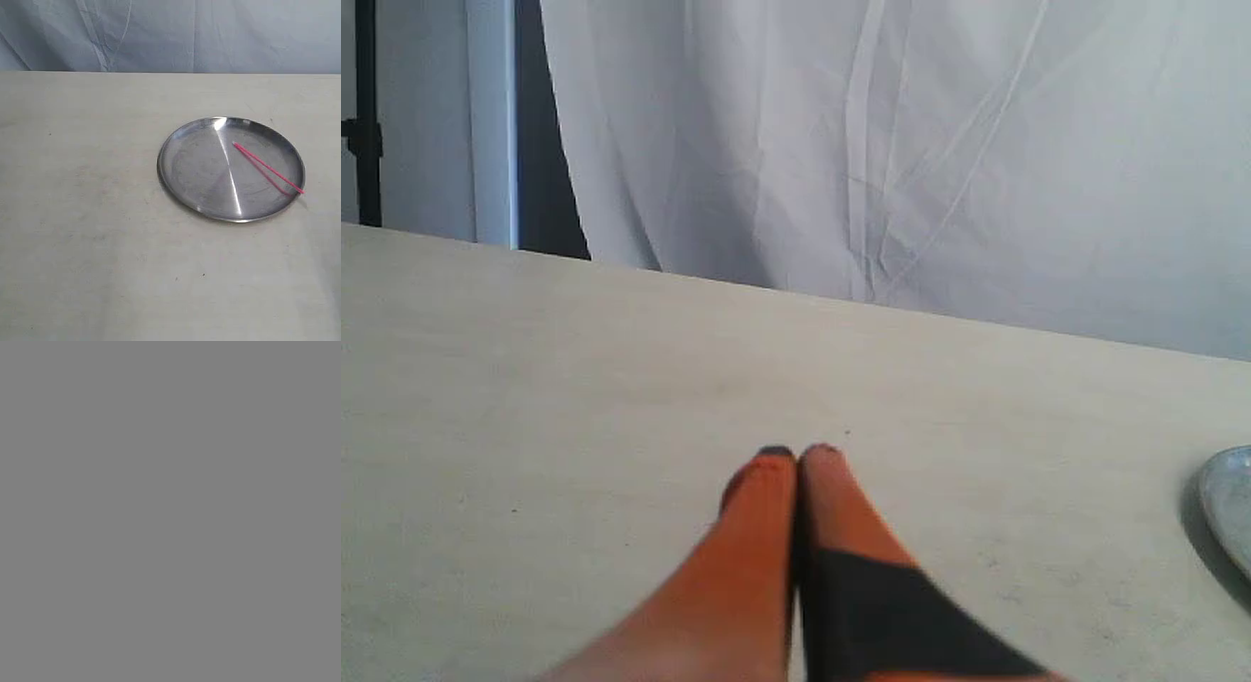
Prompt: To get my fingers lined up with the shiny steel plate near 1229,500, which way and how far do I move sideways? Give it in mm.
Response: right by 267 millimetres

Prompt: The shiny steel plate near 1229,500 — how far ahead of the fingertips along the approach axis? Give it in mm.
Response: 265 millimetres

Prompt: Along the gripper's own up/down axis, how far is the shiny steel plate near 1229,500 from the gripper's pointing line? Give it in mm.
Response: down by 192 millimetres

